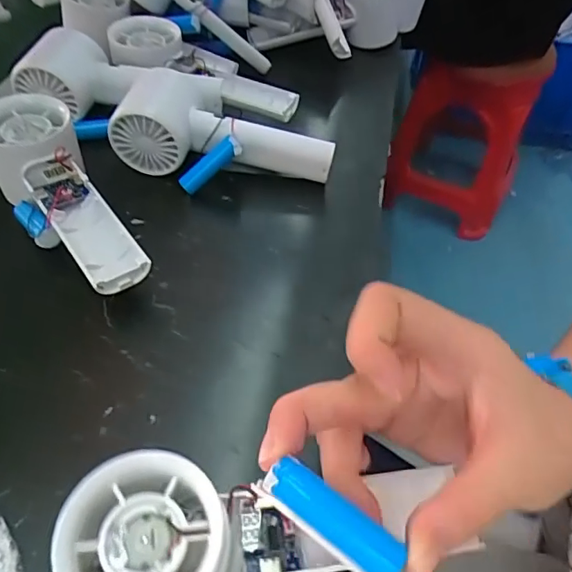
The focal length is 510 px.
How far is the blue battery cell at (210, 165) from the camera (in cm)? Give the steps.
Edge pixels: (182, 188), (237, 141)
Actual size ≈ 5.1 cm
Apparent size = √((237 - 182)² + (188 - 141)²) = 72 px
Depth = focal length × actual size / apparent size = 510 × 5.1 / 72 = 36.1 cm
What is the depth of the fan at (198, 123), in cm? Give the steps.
Edge pixels: (107, 134), (335, 144)
Actual size ≈ 17.2 cm
Apparent size = √((335 - 107)² + (144 - 134)²) = 228 px
Depth = focal length × actual size / apparent size = 510 × 17.2 / 228 = 38.5 cm
